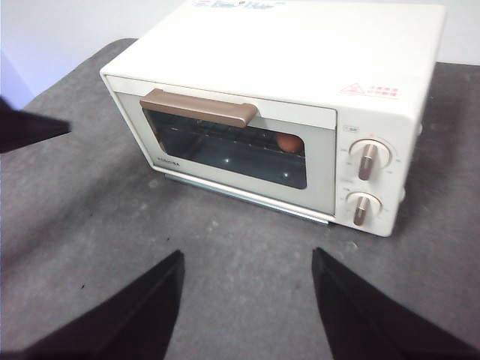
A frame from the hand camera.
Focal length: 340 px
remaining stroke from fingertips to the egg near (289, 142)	11.1 in
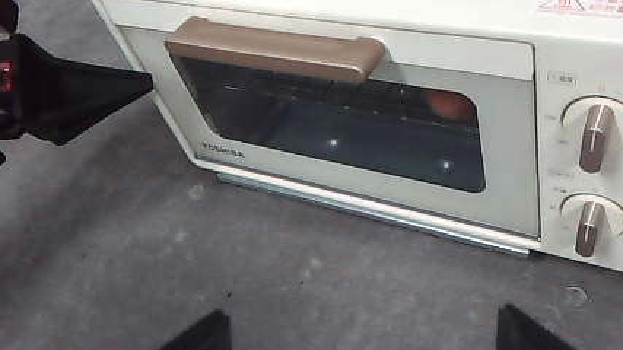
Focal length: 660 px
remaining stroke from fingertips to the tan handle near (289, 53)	9.9 in
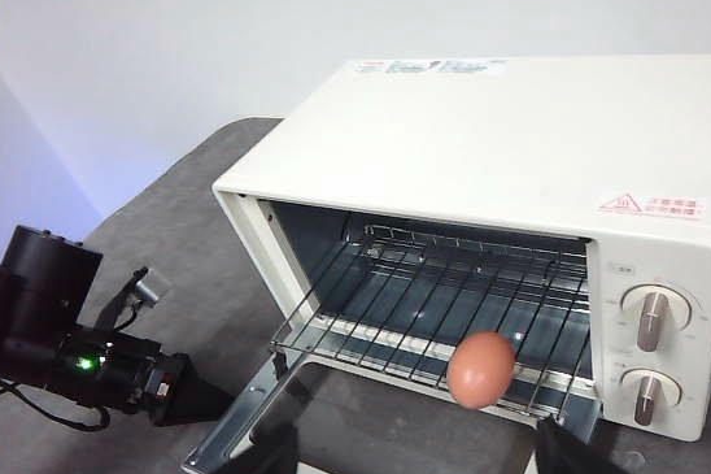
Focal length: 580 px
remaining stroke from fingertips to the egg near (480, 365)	10.6 in
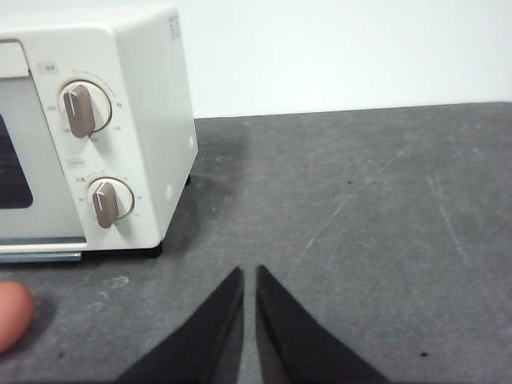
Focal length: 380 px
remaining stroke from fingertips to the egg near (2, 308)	4.6 in
